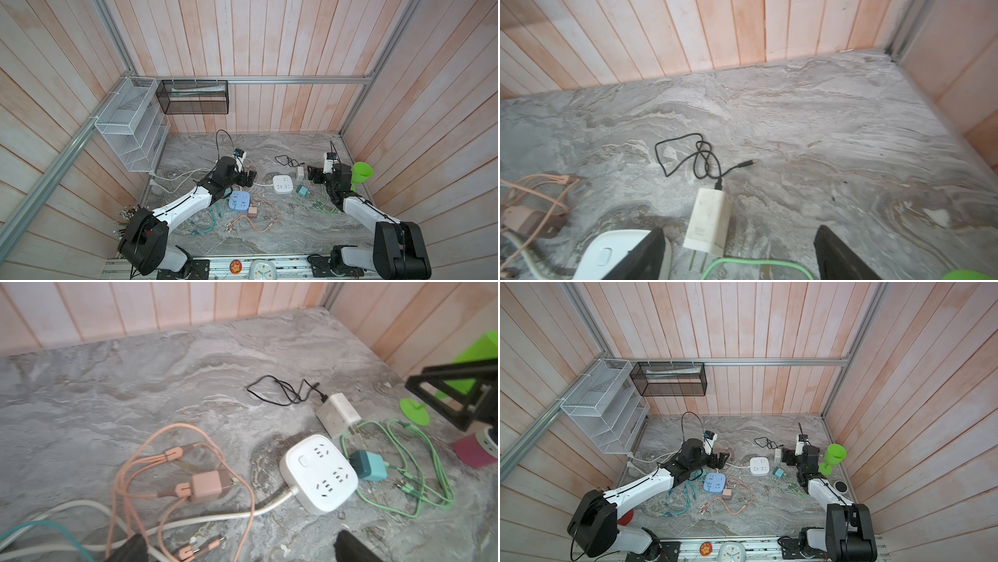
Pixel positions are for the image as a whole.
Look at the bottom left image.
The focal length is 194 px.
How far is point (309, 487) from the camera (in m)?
0.270
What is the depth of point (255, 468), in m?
0.301
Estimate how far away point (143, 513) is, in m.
0.241
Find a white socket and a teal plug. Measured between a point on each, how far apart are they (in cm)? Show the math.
White socket: at (319, 472), depth: about 28.5 cm
Teal plug: at (369, 465), depth: about 31.5 cm
Difference in the image plane: about 9.5 cm
Depth difference = 31.5 - 28.5 = 3.0 cm
Straight-line distance = sqrt(difference in the image plane^2 + depth difference^2) = sqrt(9.5^2 + 3.0^2) = 10.0 cm
